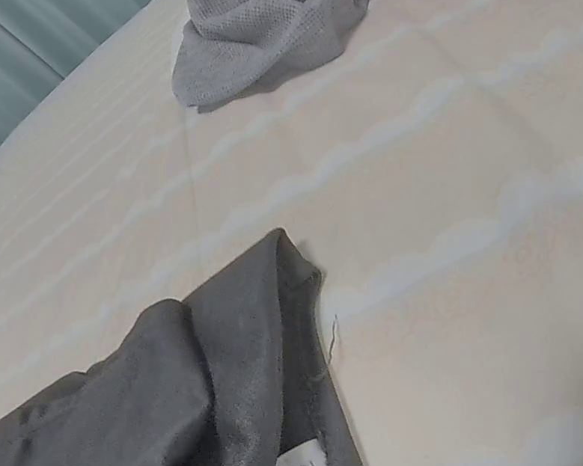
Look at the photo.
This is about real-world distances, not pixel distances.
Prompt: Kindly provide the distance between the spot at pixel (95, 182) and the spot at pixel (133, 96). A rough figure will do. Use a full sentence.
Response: The 3D distance between the spot at pixel (95, 182) and the spot at pixel (133, 96) comes to 17 centimeters.

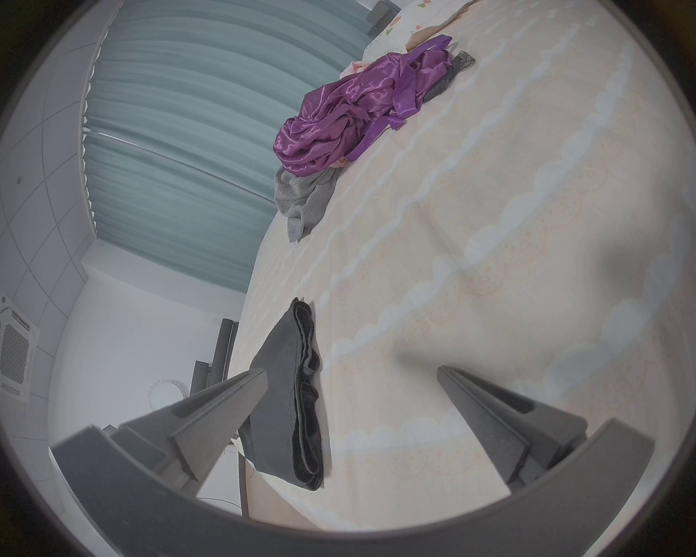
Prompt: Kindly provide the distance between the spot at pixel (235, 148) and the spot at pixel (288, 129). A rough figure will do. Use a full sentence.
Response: The 3D distance between the spot at pixel (235, 148) and the spot at pixel (288, 129) comes to 140 centimeters.

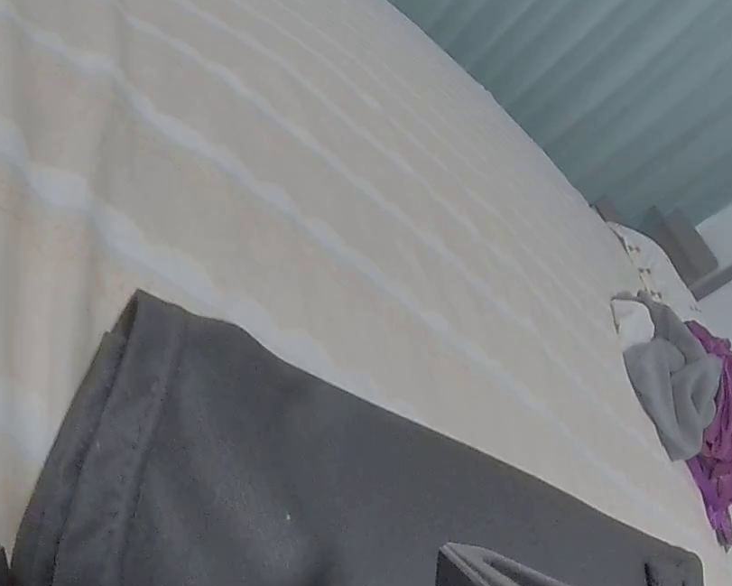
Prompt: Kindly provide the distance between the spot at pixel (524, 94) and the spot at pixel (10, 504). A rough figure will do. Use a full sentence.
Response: The 3D distance between the spot at pixel (524, 94) and the spot at pixel (10, 504) comes to 175 centimeters.

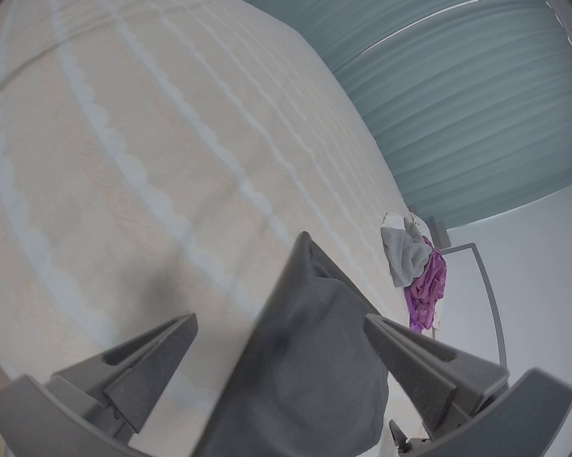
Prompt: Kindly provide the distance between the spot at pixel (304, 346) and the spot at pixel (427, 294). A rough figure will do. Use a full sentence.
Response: The 3D distance between the spot at pixel (304, 346) and the spot at pixel (427, 294) comes to 50 centimeters.

